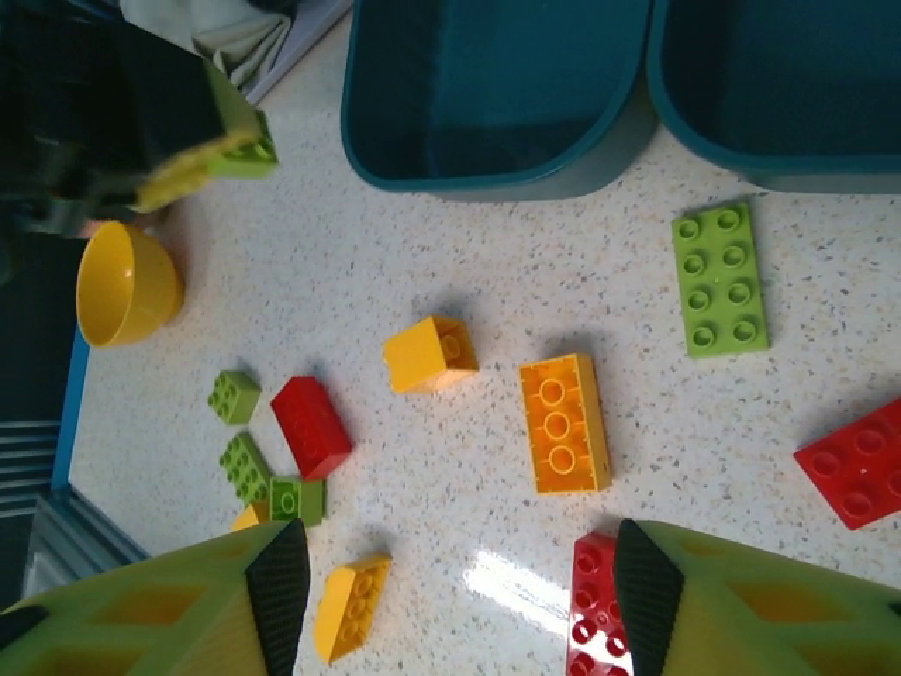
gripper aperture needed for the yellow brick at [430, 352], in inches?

1.9

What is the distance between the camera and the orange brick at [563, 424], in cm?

26.1

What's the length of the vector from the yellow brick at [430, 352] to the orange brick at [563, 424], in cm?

8.0

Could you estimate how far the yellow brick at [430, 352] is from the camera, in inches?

11.6

